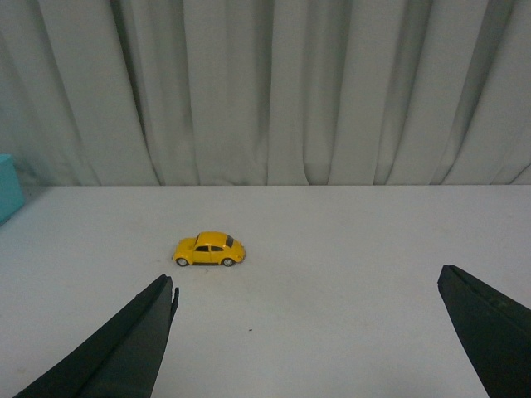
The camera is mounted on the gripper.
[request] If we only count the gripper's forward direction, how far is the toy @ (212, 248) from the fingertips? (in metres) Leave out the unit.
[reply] 0.287
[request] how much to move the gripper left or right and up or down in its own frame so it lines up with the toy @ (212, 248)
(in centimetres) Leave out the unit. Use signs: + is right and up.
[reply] -8.2, -21.3
